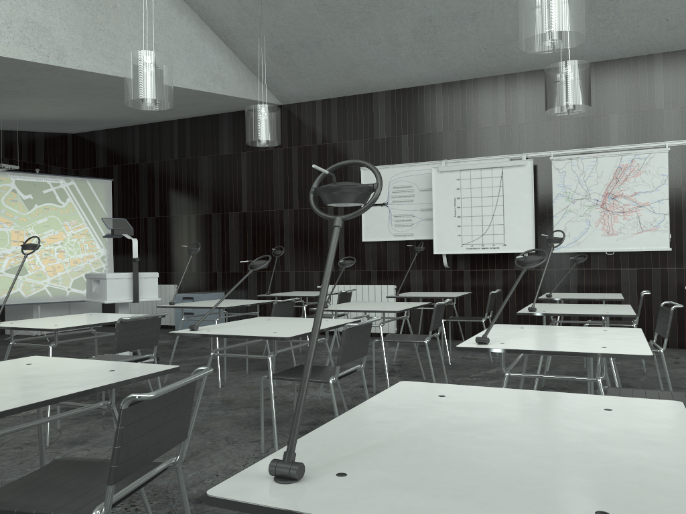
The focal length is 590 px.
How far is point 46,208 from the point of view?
822 cm

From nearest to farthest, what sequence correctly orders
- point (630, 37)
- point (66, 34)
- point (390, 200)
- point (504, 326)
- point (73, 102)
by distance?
1. point (504, 326)
2. point (66, 34)
3. point (630, 37)
4. point (73, 102)
5. point (390, 200)

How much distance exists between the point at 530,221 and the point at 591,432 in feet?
19.6

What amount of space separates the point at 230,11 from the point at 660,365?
5.75 m

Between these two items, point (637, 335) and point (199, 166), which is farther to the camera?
point (199, 166)

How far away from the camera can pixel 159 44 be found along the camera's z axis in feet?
20.2

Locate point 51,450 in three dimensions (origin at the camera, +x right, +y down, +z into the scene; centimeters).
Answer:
(-157, 105, 321)

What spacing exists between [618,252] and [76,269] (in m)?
7.10

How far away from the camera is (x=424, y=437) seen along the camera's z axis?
1150 mm

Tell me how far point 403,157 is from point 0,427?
5500 millimetres

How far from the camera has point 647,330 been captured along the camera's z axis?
21.5 ft

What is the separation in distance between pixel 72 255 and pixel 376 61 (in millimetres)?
4991

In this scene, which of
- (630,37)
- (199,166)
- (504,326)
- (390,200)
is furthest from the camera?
(199,166)

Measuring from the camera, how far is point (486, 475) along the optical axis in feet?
3.10

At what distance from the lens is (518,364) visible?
5.65m

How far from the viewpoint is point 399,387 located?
5.27 feet

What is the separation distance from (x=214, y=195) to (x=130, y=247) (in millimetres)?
1798

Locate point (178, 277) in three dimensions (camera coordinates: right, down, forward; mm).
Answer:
(-2529, 314, 9135)

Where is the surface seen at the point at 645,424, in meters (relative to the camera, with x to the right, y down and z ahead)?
(0.62, 0.34, 1.21)

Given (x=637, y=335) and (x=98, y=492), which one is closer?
(x=98, y=492)

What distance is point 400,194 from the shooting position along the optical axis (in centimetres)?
767

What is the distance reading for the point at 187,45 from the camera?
6.58 m

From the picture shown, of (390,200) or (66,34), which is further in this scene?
(390,200)
